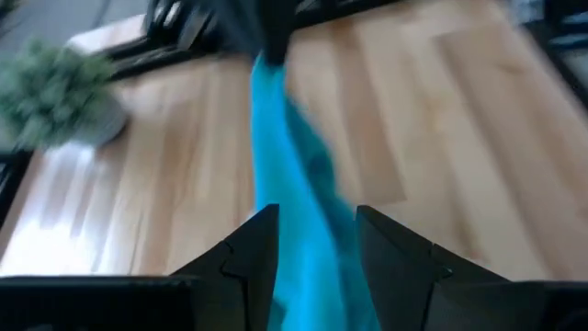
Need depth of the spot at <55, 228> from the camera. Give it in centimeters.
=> 38.8 cm.
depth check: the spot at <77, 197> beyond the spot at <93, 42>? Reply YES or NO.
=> NO.
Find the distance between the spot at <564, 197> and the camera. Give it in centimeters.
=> 26.1 cm.
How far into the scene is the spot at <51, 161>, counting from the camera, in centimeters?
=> 45.3 cm.
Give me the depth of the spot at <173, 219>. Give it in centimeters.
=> 35.0 cm.
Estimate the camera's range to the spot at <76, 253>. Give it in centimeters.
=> 36.0 cm.
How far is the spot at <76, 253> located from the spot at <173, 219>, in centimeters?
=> 13.1 cm.
